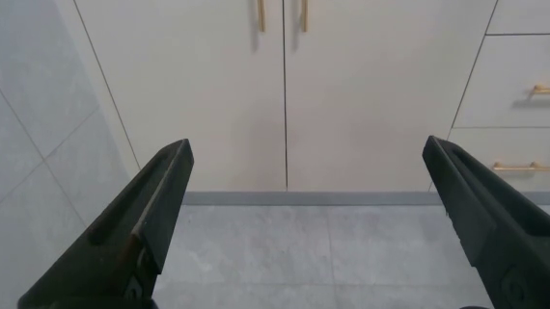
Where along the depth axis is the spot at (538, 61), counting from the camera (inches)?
25.7 inches
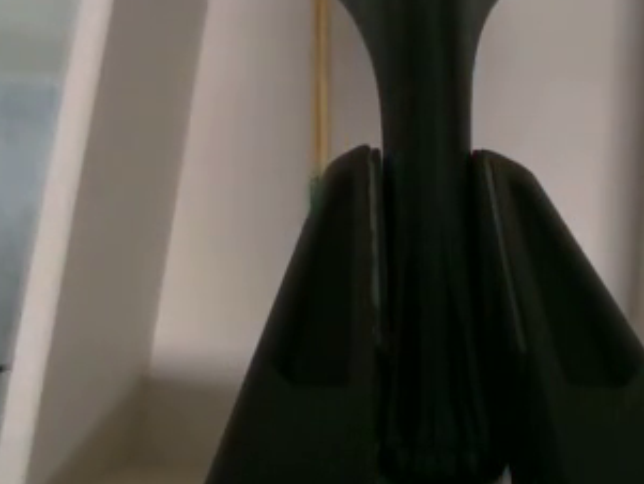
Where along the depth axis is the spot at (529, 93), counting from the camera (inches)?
18.6 inches
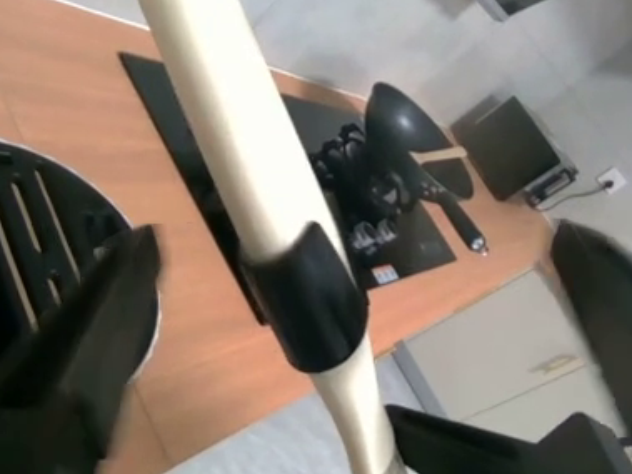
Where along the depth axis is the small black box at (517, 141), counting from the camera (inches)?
71.4 inches
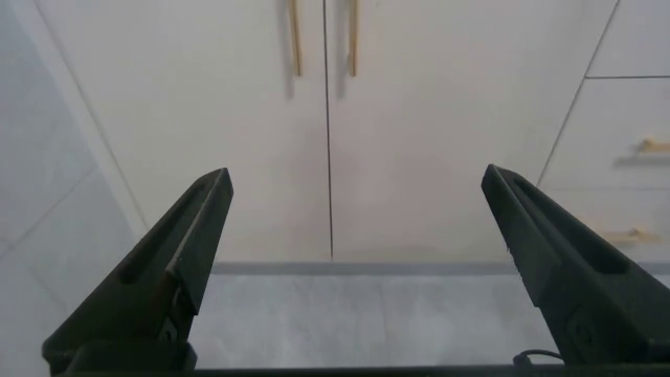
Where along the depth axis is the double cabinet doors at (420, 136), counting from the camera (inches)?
23.3 inches
